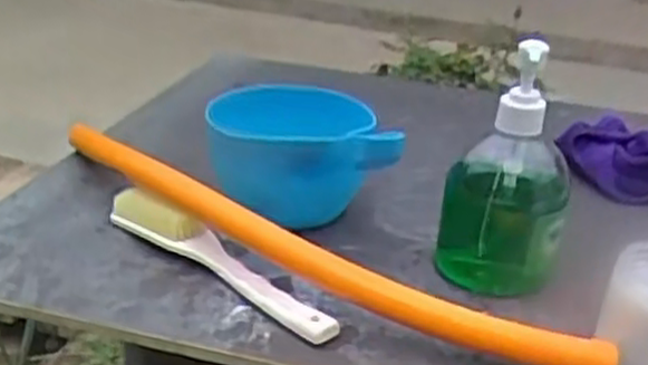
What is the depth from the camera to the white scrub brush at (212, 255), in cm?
58.8
